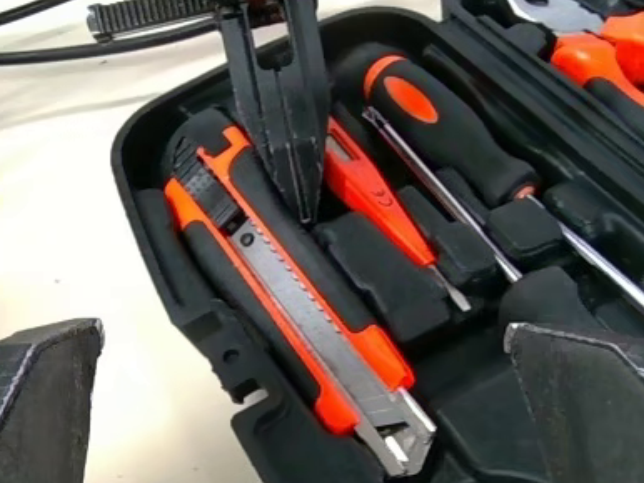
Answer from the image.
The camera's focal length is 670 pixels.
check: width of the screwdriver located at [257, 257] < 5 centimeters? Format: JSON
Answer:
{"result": true}
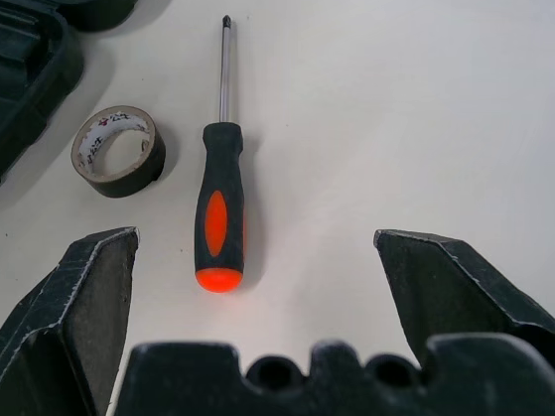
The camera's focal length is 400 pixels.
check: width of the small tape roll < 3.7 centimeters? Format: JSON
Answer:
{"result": false}
